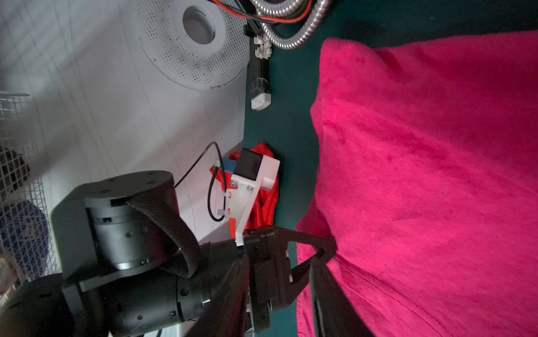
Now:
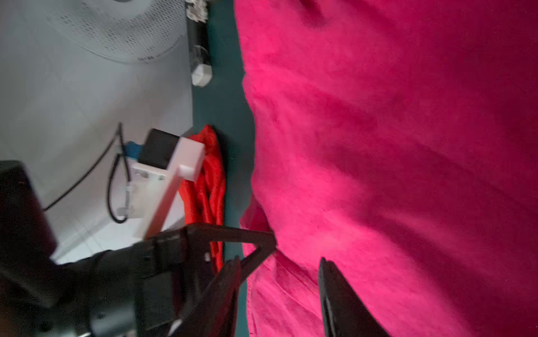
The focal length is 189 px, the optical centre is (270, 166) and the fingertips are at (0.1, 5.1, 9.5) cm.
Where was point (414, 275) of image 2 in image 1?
[485, 275]
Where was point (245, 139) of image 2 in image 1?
[300, 158]
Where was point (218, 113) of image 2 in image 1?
[272, 133]
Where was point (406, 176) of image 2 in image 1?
[479, 195]
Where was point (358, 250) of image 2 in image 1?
[427, 255]
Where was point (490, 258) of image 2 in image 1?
out of view
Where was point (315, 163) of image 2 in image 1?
[385, 181]
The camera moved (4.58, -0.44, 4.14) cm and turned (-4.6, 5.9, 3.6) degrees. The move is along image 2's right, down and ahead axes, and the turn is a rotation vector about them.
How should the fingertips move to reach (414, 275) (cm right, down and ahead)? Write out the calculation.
Match in image 1: (485, 275)
Lens distortion: small
With the camera's turn undone = (485, 275) rotated by (4.6, -5.9, -3.6) degrees = (443, 235)
Parallax in y = 235 - 275 = -40 px
Pixels from centre = 235 - 166 = 69 px
Depth = (focal length * move down - pixels from centre * move ahead) / parallax = (189 * (-0.44) - 69 * 4.14) / (-40) = (-83.16 - 285.66) / (-40) = -368.82 / (-40) = 9.2 cm
Right of the camera ~ 7.0 cm
Down from the camera ~ 5.0 cm
From the fingertips = (right, down, depth) - fingertips = (7.0, 5.0, 9.2) - (0.1, 5.1, 9.5) = (6.9, -0.1, -0.3) cm
Between the fingers? no
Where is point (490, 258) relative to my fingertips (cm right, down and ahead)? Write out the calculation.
Match in image 1: out of view, so can't triangulate
Estimated depth ~ 7.6 cm
Right of the camera ~ 8.9 cm
Down from the camera ~ 3.5 cm
From the fingertips = (right, down, depth) - fingertips = (8.9, 3.5, 7.6) - (0.1, 5.1, 9.5) = (8.8, -1.6, -1.9) cm
Between the fingers? no
